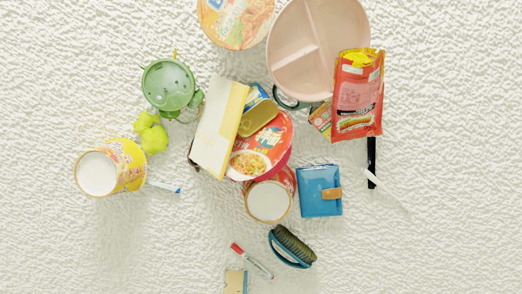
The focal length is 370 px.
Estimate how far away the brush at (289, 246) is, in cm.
95.6
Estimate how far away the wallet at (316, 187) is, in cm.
91.7
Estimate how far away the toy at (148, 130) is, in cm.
88.6
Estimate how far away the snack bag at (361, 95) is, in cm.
79.3
